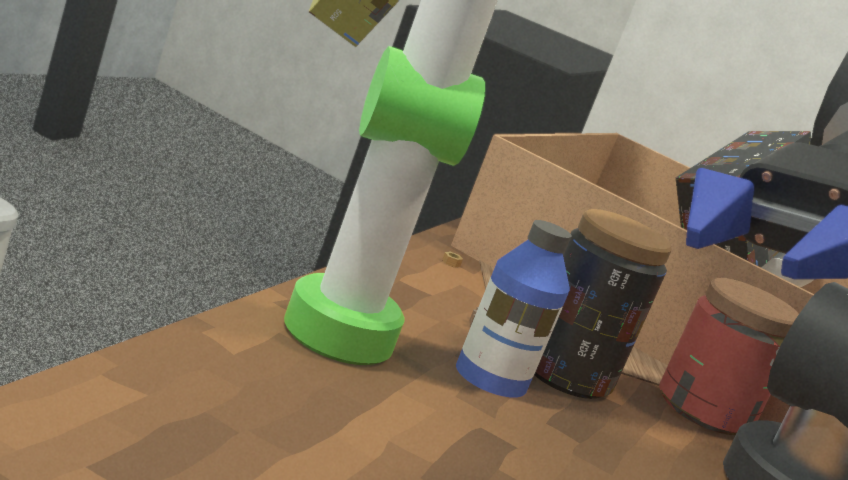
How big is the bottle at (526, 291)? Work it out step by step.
Physical size ≈ 13.5 cm
Edge pixels: (487, 391), (553, 224)
Size in the image = √((553 − 487)² + (391 − 224)²) = 180 px
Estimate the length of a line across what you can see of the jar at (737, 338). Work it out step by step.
Physical size ≈ 12.5 cm
Edge pixels: (698, 424), (760, 289)
Size in the image = √((760 − 698)² + (424 − 289)²) = 149 px
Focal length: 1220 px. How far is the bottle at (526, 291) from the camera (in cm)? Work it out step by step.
Depth = focal length × physical size ÷ size in the image = 1220 × 13.5 ÷ 180 = 91.5 cm
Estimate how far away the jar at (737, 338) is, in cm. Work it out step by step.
Depth = focal length × physical size ÷ size in the image = 1220 × 12.5 ÷ 149 = 102.3 cm
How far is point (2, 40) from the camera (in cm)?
407.8
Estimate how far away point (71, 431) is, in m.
0.668
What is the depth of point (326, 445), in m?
0.753
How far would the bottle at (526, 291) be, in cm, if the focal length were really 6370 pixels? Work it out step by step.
Depth = focal length × physical size ÷ size in the image = 6370 × 13.5 ÷ 180 = 477.8 cm
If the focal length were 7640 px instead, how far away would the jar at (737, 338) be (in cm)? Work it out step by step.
Depth = focal length × physical size ÷ size in the image = 7640 × 12.5 ÷ 149 = 640.9 cm
